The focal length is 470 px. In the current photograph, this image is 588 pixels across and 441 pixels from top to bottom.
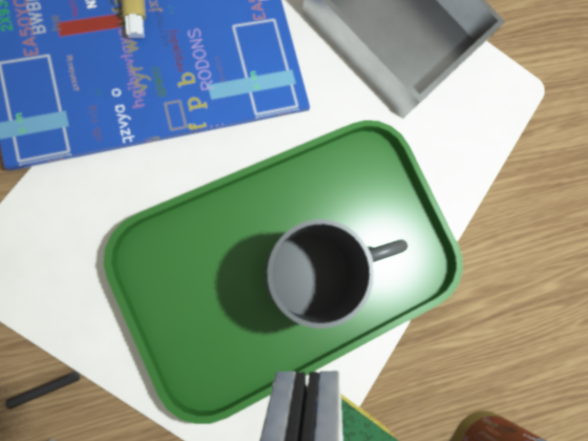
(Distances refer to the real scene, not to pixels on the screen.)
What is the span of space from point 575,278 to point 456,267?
0.123 meters

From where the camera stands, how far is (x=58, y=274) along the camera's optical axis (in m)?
0.361

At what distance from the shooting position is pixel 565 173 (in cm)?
41.2

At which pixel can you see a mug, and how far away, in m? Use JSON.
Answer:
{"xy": [323, 272], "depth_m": 0.371}

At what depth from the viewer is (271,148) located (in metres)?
0.387

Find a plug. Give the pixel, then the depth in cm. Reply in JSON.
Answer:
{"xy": [133, 12], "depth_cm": 36.8}

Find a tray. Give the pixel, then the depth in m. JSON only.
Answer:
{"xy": [224, 245], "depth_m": 0.371}

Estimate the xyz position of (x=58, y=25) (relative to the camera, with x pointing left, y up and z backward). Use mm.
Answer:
(181, 151, -375)

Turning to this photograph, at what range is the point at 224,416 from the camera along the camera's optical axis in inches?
13.47

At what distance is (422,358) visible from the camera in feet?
1.244

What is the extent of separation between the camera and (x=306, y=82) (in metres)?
0.397

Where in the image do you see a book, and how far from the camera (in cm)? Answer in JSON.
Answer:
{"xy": [117, 80], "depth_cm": 37.4}

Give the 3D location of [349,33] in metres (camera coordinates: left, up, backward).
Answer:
(-0.045, 0.150, -0.369)

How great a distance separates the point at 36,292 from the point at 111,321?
57mm

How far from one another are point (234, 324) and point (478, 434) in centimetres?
20.1

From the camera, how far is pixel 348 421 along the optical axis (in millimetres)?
326

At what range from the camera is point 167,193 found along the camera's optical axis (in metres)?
0.375
